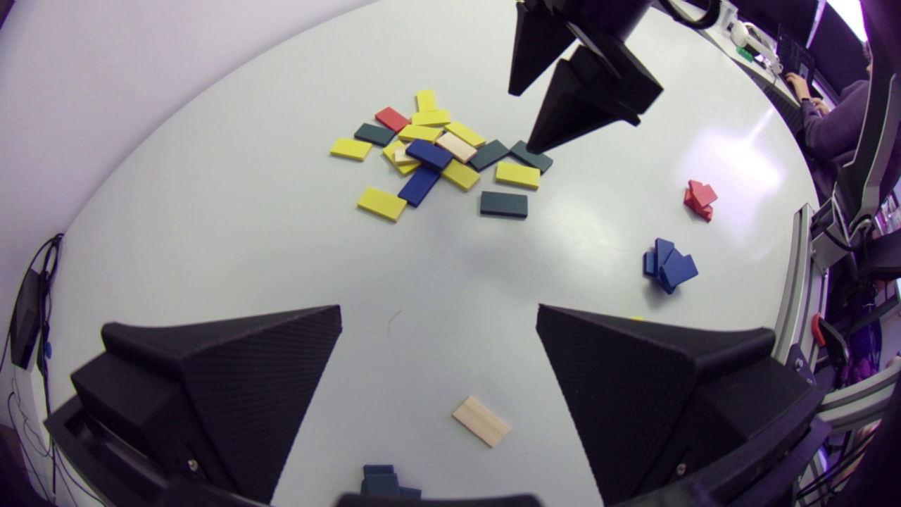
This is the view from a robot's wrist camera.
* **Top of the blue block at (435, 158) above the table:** 16 millimetres
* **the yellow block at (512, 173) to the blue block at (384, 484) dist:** 281 millimetres
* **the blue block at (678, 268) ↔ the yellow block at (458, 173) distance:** 224 millimetres
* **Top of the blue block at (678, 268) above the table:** 23 millimetres
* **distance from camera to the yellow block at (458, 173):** 297 millimetres
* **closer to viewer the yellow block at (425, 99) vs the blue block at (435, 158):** the blue block
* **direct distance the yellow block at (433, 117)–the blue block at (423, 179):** 88 millimetres
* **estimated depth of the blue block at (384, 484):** 164 millimetres
